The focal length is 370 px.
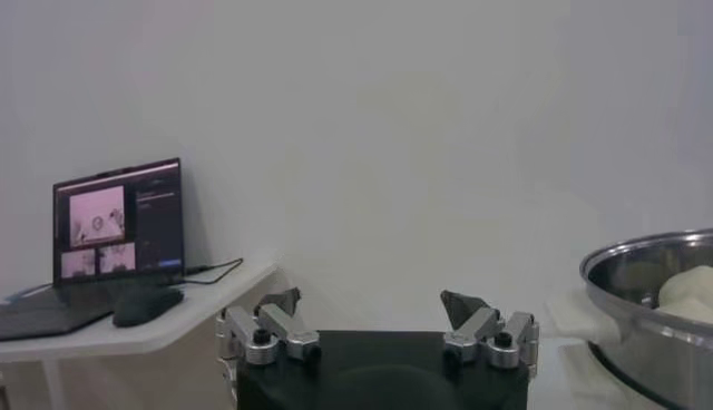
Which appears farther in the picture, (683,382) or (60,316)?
(60,316)

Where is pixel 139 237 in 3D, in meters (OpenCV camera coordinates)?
(-0.473, 0.058, 0.796)

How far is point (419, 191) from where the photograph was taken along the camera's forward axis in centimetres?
70.4

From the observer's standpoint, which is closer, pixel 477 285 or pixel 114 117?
pixel 477 285

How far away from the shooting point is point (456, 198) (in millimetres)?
688

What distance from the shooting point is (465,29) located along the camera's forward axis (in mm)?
665

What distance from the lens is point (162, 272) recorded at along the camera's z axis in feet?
2.52

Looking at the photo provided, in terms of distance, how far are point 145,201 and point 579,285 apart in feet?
2.91

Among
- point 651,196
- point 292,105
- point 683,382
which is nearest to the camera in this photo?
point 683,382

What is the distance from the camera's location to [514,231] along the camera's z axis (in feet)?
2.19

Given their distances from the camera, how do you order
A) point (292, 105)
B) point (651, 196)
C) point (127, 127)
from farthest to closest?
point (127, 127), point (292, 105), point (651, 196)

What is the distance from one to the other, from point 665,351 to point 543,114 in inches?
18.92

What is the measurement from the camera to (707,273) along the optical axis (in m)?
0.35

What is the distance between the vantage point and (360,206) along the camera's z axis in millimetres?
733

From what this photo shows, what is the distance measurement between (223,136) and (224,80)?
0.12m

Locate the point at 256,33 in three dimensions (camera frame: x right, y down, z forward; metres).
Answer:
(-0.209, -0.369, 0.764)

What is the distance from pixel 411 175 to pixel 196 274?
483 mm

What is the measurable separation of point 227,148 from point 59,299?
43.6cm

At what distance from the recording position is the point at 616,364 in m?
0.31

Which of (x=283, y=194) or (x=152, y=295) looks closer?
(x=152, y=295)

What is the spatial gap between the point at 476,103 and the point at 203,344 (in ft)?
2.53

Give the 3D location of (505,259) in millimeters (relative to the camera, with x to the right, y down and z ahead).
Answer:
(273, 88, 674)

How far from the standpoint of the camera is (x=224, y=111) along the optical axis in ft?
2.60
